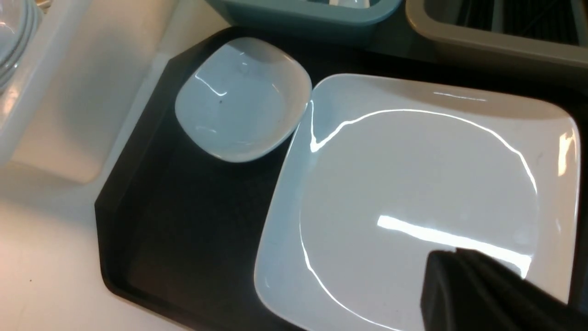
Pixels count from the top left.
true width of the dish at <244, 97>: 13 cm
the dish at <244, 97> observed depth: 45 cm
